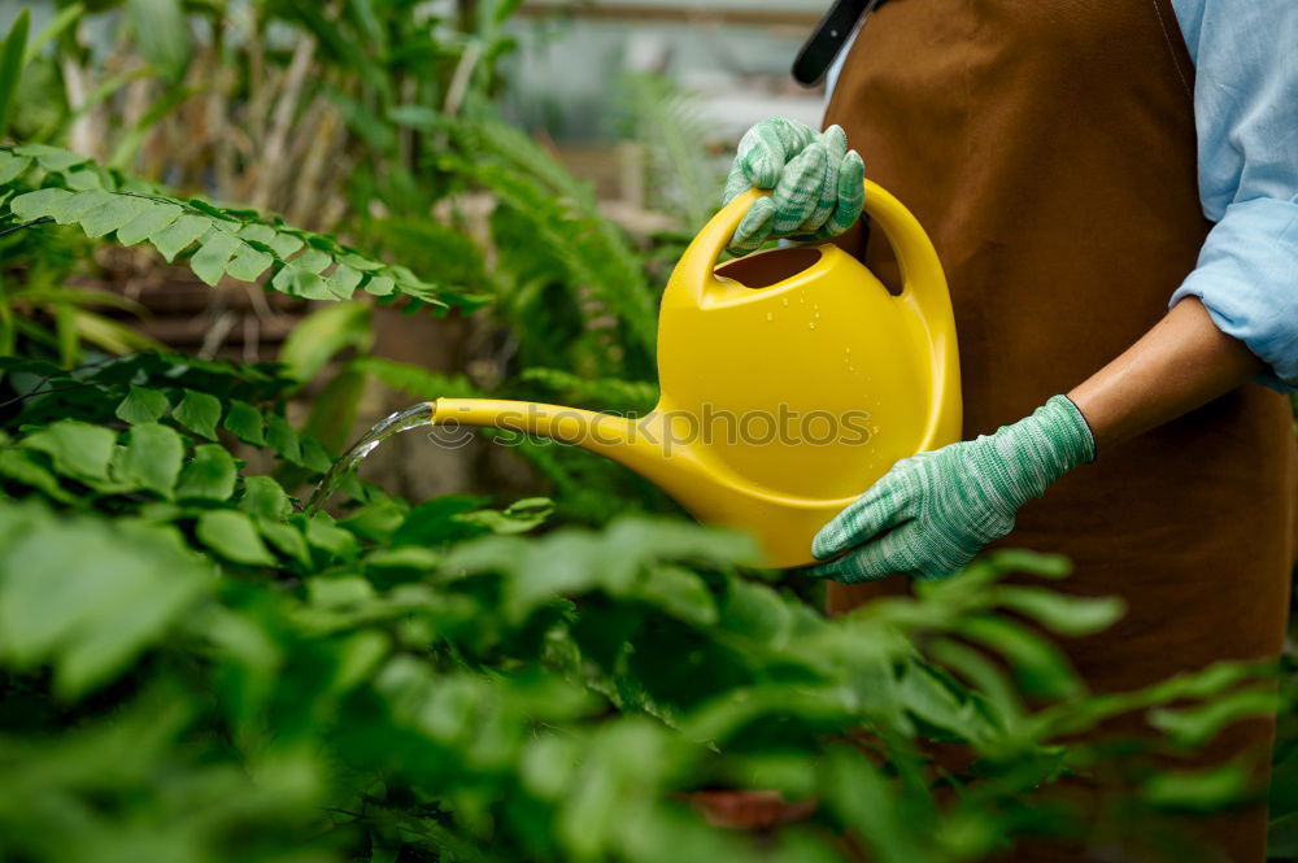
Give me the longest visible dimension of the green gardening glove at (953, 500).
21.0 cm

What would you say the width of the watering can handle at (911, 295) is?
16.6 cm

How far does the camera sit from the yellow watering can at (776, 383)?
80.3 cm

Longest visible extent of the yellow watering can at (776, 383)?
35.9 cm

